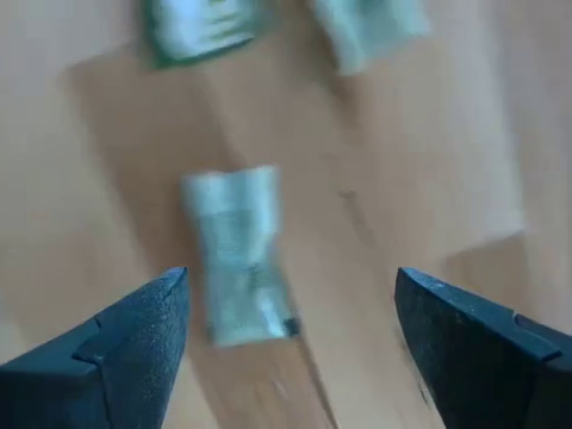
the spot at [19, 275] vs the spot at [120, 392] nearer: spot at [120, 392]
the spot at [395, 253] vs the spot at [109, 347] closest: spot at [109, 347]
distance from camera to the spot at [171, 100] (inches): 4.7
camera range to the spot at [349, 122] (inches): 5.0
point-to-point distance the spot at [395, 253]–the spot at [19, 275] (inches): 5.1
